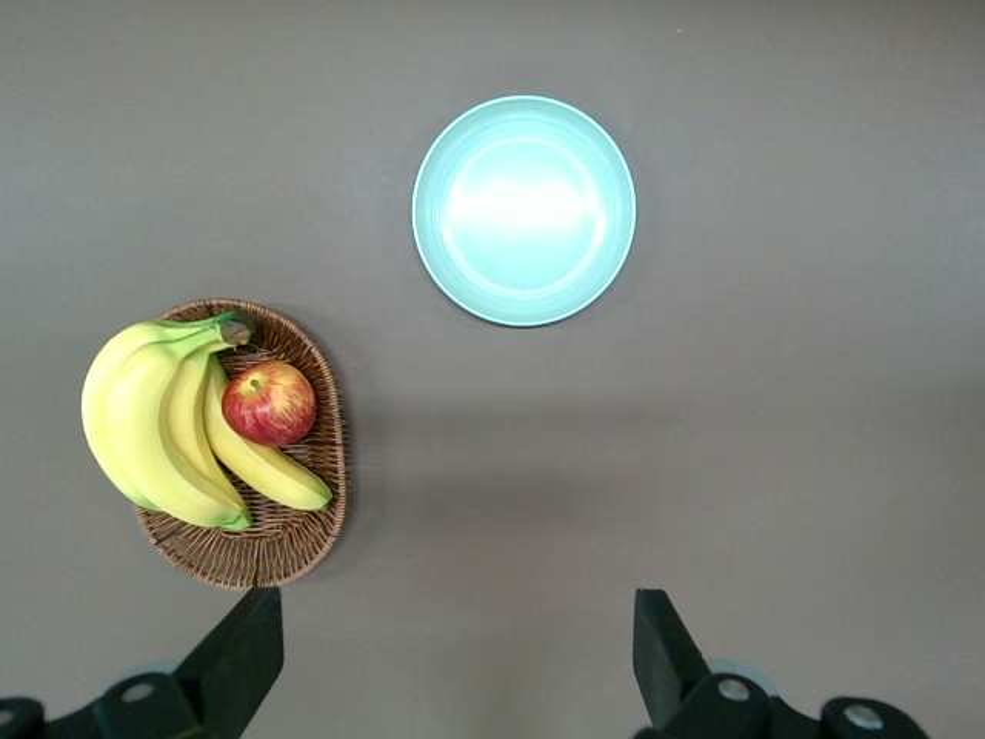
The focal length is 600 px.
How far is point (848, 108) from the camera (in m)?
0.53
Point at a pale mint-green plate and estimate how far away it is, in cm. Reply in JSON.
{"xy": [525, 199], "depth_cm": 53.9}
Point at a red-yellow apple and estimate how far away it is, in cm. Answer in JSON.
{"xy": [268, 401], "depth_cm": 50.2}
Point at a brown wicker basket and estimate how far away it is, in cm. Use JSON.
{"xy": [285, 542], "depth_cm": 58.1}
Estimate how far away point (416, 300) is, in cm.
56.1
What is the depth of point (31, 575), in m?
0.60
